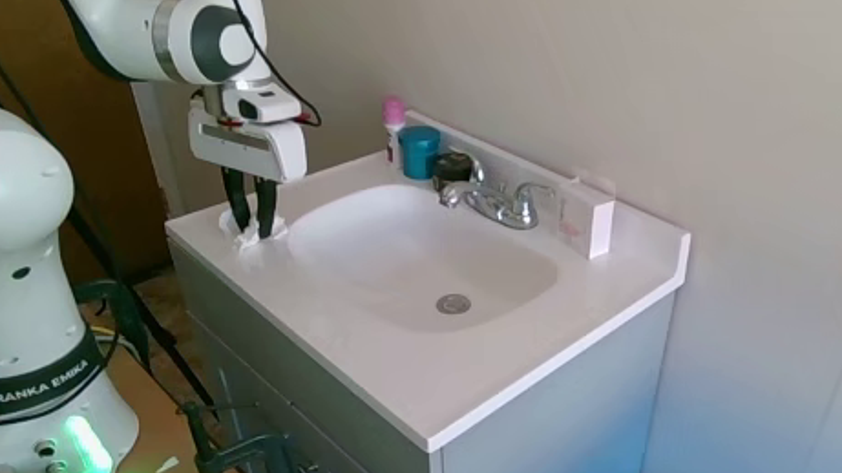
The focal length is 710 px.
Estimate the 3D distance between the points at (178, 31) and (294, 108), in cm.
16.9
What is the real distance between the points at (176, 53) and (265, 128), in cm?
13.6
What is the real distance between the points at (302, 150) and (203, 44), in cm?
18.1
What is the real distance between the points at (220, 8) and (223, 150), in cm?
21.8
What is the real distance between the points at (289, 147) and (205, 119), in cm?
15.1
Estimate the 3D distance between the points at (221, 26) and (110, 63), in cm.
14.0
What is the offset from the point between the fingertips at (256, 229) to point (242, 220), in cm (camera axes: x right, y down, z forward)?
-2.2, -1.3, 0.2
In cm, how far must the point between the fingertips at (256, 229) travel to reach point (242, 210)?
3.3
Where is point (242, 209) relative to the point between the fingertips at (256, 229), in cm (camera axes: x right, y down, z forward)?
-2.0, -2.9, -0.3
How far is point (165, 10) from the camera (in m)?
0.792
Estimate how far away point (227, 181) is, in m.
1.011
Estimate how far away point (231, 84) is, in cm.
90.1
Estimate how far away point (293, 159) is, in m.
0.931
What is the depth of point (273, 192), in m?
0.991
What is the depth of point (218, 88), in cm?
90.3
